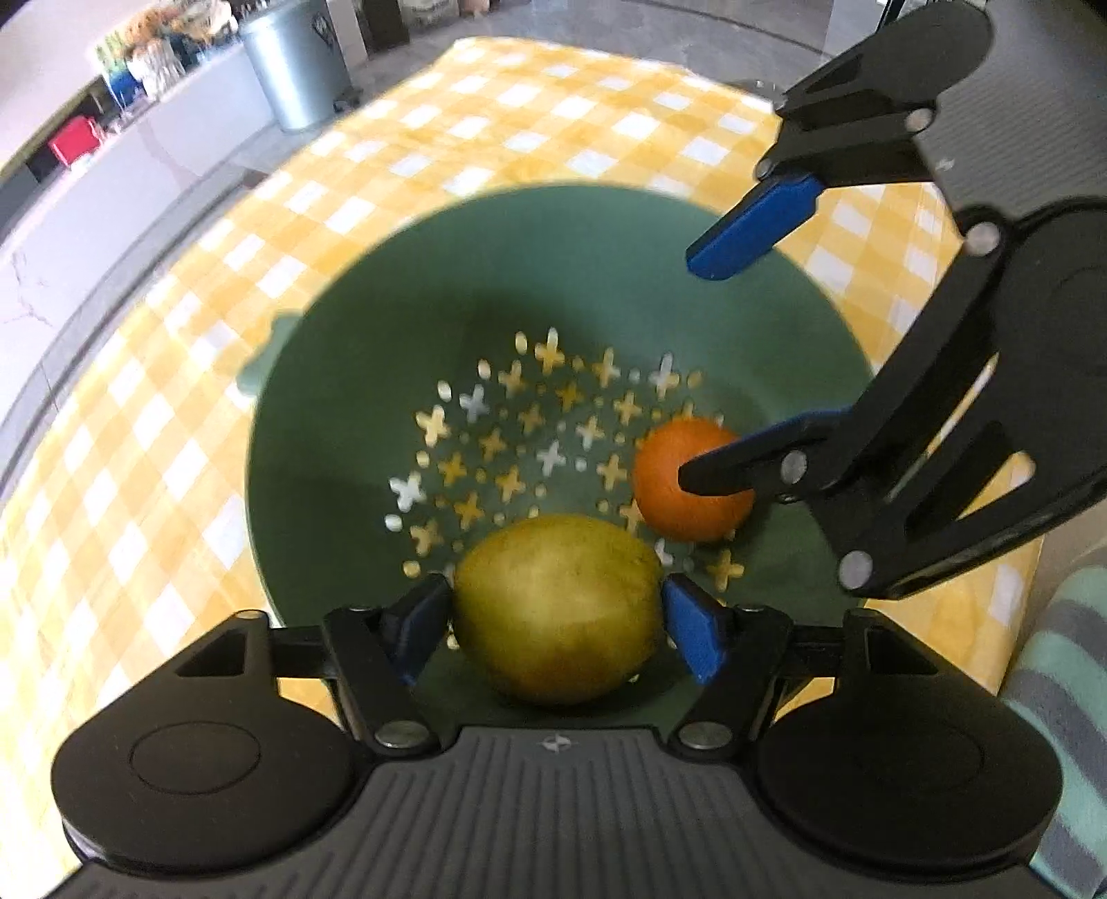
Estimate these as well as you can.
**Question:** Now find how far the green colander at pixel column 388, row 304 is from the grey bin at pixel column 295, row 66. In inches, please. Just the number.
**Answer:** 53.3

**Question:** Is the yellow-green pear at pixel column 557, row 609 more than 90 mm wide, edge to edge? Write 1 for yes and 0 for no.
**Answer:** 0

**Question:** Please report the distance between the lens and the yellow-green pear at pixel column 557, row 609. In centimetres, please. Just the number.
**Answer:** 12.4

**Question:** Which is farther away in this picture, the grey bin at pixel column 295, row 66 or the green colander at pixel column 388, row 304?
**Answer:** grey bin

